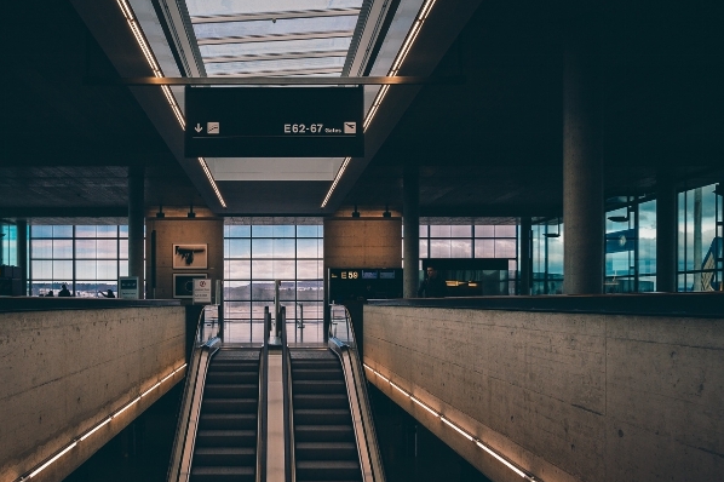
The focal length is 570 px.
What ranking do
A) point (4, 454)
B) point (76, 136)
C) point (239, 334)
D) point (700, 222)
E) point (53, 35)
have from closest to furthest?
point (4, 454) → point (53, 35) → point (76, 136) → point (239, 334) → point (700, 222)

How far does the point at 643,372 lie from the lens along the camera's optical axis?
509 centimetres

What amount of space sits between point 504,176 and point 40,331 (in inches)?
652

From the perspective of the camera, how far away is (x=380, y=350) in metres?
16.5

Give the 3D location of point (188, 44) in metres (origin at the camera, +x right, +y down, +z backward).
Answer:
(-3.26, -3.66, -10.65)

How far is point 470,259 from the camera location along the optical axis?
2627 centimetres

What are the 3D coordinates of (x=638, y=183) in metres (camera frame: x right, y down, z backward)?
(10.01, -2.02, -23.26)

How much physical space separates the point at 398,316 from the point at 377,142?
14.6 feet

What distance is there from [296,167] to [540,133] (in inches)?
297

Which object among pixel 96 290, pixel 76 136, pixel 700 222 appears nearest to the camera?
pixel 76 136

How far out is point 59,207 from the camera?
84.0 ft

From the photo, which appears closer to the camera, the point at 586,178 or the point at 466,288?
the point at 586,178

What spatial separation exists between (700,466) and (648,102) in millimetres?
10658

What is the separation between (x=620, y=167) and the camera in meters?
20.0

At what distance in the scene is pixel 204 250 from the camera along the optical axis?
26467mm

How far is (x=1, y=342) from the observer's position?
5562mm

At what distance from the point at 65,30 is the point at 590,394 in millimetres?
8466

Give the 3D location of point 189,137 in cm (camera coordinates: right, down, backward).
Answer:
(-264, -157, -860)

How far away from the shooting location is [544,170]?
1957 cm

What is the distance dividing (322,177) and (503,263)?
10229 millimetres

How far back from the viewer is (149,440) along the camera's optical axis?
15.6 m

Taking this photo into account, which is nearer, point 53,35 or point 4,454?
point 4,454

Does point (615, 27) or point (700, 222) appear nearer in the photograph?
point (615, 27)
